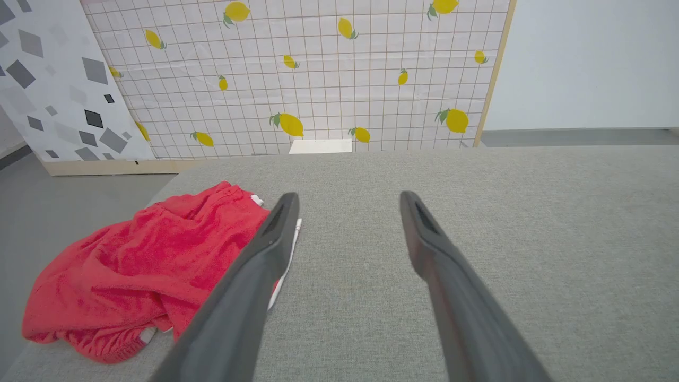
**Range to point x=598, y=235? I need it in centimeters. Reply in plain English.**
Around 26.9 centimeters.

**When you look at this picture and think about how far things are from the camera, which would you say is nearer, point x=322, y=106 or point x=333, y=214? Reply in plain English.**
Point x=333, y=214, it seems.

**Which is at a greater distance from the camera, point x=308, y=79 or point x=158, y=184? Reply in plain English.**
Point x=158, y=184 lies farther out.

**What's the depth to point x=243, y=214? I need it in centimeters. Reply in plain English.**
Looks like 29.4 centimeters.

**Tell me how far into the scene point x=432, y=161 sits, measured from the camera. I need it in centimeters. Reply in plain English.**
Maybe 41.9 centimeters.

